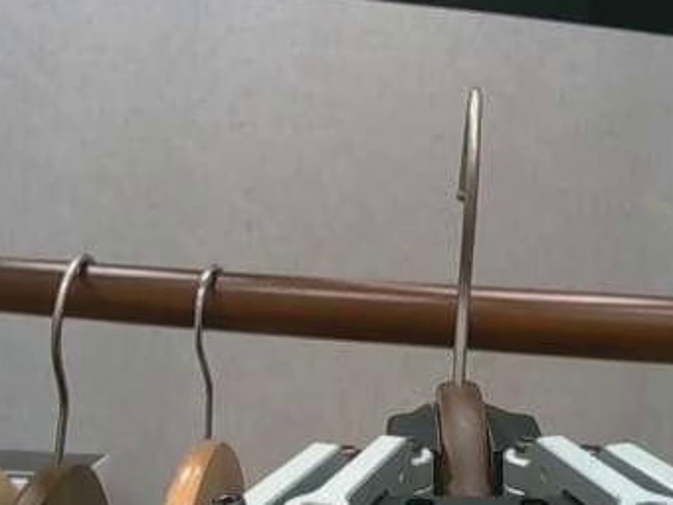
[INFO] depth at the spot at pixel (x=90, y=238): 189.5 cm
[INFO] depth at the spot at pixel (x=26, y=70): 192.3 cm
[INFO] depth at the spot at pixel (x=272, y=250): 192.3 cm
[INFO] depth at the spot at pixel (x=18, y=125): 191.6 cm
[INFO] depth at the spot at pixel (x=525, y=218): 195.3 cm
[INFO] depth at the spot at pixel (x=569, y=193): 196.0 cm
